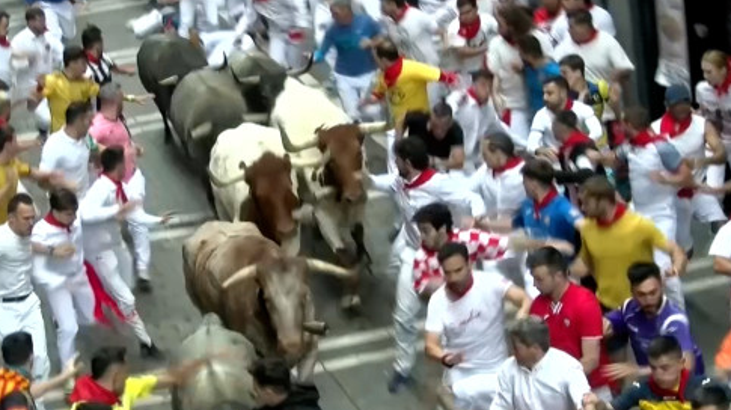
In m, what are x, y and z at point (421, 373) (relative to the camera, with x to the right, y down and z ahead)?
(0.36, 1.07, 12.37)

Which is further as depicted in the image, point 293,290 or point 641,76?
point 641,76

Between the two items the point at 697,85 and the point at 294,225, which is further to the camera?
the point at 697,85

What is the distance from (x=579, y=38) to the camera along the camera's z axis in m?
14.0

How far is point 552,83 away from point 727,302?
1.96 metres

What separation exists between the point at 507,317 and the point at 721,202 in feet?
8.34

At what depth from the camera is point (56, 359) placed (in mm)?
12967

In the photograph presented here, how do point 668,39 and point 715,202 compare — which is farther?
point 668,39

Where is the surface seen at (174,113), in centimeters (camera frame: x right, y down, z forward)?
(-155, -74, 1560)

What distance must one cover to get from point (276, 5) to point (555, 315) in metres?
8.34

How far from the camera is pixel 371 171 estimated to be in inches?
652

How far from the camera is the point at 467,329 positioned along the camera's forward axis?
32.7 ft

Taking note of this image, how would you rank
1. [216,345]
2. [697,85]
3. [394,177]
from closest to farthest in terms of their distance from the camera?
[216,345], [394,177], [697,85]

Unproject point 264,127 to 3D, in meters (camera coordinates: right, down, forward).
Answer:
(-0.74, -0.57, 14.10)

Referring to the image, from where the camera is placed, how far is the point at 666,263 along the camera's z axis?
10.7m

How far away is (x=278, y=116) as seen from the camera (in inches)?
551

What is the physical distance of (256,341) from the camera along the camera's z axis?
1116 centimetres

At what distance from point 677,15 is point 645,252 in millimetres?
5396

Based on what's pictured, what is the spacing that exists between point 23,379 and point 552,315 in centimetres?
267

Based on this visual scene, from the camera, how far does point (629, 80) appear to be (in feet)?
52.5

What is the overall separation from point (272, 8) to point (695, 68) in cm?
413

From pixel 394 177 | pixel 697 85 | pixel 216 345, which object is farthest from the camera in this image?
pixel 697 85

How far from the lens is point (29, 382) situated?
32.7 feet
